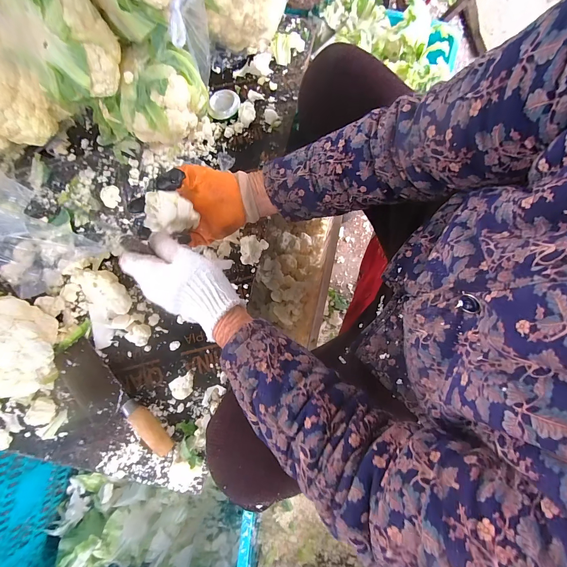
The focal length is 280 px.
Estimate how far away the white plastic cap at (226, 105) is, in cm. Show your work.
Edge pixels: (209, 105), (240, 105)
Real size ≈ 6.0 cm
Apparent size = 240 - 209 = 31 px
Distance = focal length × real size / apparent size = 280 × 6.0 / 31 = 54.2 cm
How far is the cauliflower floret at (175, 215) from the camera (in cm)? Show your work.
Edge pixels: (144, 216), (199, 216)
Real size ≈ 7.4 cm
Apparent size = 199 - 144 = 55 px
Distance = focal length × real size / apparent size = 280 × 7.4 / 55 = 37.7 cm
